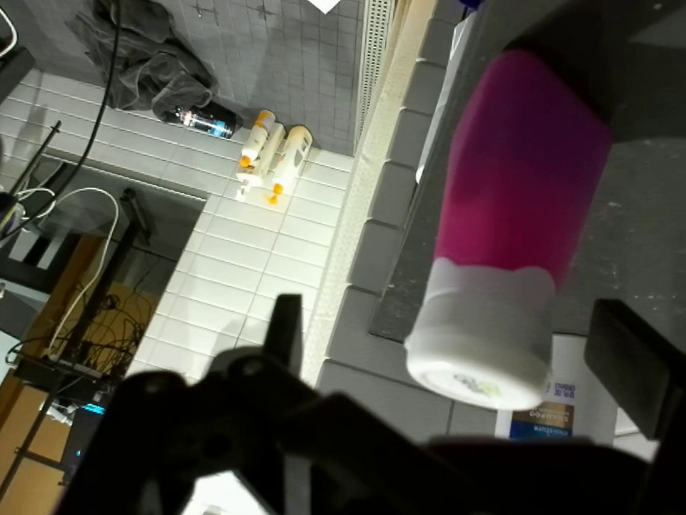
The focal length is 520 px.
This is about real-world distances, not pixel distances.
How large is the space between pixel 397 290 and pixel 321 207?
1463 millimetres

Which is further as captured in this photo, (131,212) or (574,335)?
(131,212)

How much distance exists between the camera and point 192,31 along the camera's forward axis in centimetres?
161.3

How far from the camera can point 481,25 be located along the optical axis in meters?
0.159

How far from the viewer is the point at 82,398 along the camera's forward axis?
2420mm

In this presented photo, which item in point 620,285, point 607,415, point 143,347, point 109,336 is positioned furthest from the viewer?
point 109,336

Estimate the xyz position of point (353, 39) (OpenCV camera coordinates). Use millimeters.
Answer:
(29, -601, 1447)

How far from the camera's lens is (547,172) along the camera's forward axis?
149mm

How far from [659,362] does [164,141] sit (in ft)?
6.645

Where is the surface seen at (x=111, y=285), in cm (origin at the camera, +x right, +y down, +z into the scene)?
(-127.5, 15.6, 290.6)

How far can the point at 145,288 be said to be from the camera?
307.3 centimetres

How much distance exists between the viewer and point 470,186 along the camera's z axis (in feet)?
0.496

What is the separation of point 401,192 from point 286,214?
126.9cm

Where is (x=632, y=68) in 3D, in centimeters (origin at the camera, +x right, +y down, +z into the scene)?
(8.5, -5.6, 15.4)

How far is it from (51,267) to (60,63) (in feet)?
6.836

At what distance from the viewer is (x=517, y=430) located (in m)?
0.338

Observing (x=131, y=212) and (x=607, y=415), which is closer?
(x=607, y=415)

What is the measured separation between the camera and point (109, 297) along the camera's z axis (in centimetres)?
287.2

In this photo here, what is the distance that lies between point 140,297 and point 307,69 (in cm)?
180.7

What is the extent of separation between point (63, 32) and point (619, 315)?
2077 millimetres

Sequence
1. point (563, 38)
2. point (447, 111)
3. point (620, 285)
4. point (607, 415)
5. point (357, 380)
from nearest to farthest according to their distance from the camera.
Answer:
point (563, 38) → point (447, 111) → point (620, 285) → point (607, 415) → point (357, 380)

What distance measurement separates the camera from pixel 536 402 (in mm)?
137

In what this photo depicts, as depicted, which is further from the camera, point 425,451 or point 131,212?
point 131,212
